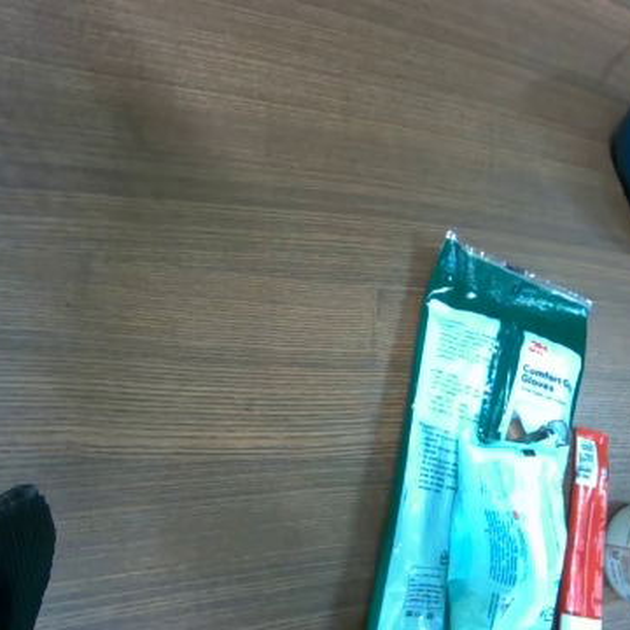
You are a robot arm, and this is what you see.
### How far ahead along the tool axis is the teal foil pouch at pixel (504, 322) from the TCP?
26.2 centimetres

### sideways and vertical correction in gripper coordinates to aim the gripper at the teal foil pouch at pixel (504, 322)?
10.2 centimetres right, 9.5 centimetres down

